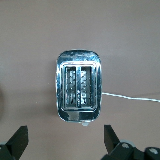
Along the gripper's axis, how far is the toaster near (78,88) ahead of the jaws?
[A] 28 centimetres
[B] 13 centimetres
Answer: A
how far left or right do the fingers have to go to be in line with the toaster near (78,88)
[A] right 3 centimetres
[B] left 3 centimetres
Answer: A
